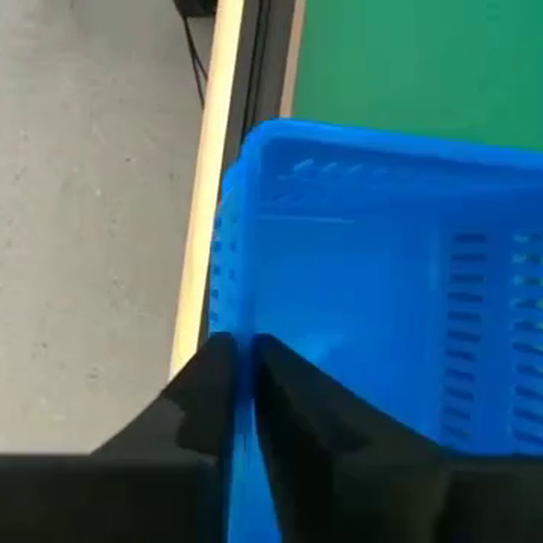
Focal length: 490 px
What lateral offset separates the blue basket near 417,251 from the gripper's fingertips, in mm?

right: 65

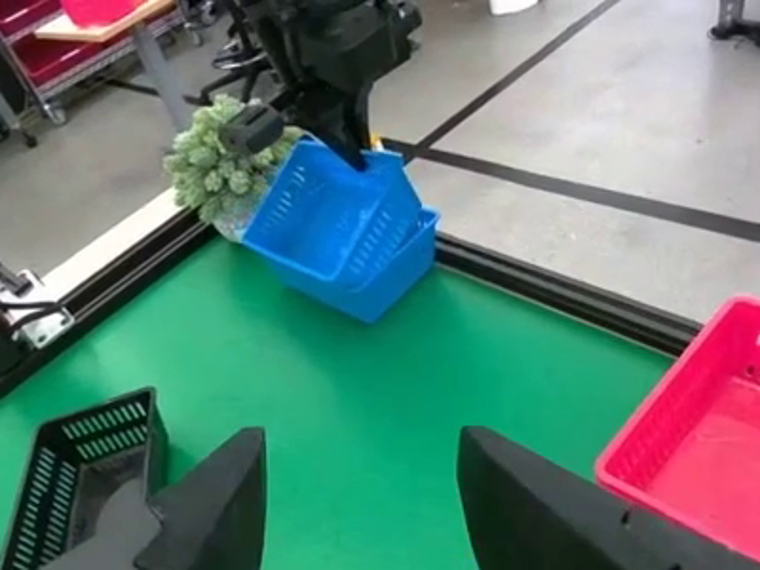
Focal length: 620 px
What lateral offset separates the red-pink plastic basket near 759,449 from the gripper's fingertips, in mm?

right: 253

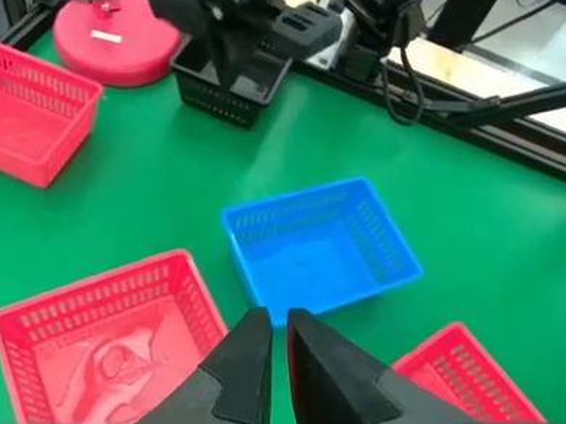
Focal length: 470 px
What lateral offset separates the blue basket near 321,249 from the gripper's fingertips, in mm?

right: 73

